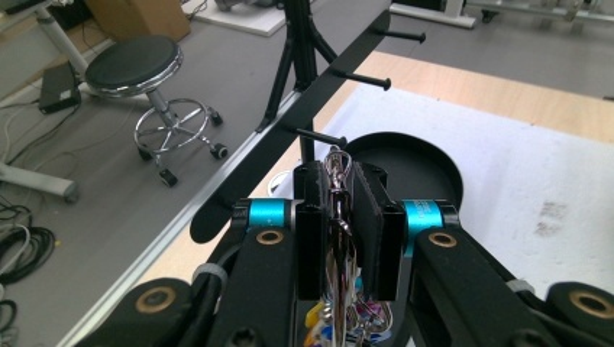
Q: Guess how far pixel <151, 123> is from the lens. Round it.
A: 58 inches
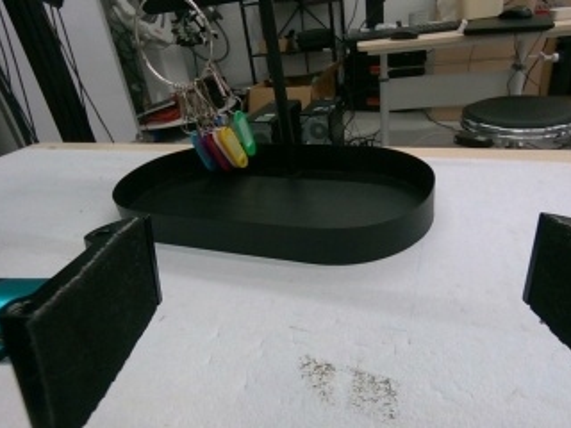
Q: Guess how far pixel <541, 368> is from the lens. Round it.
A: 7 inches
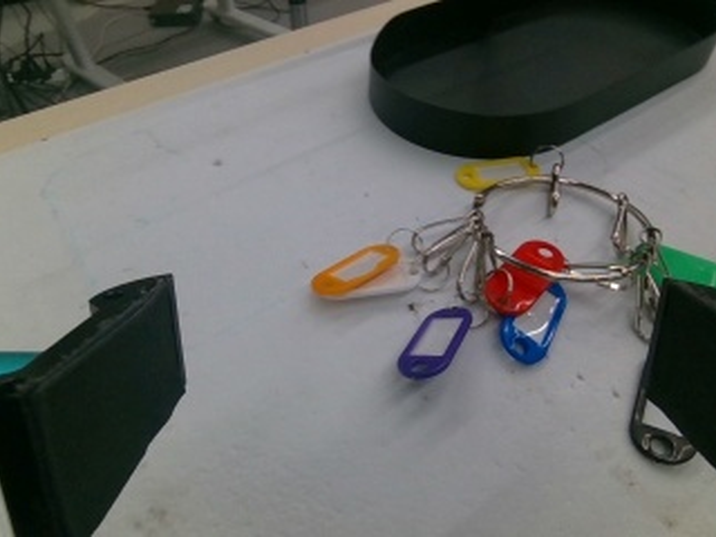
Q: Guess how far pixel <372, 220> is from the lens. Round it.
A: 10 inches
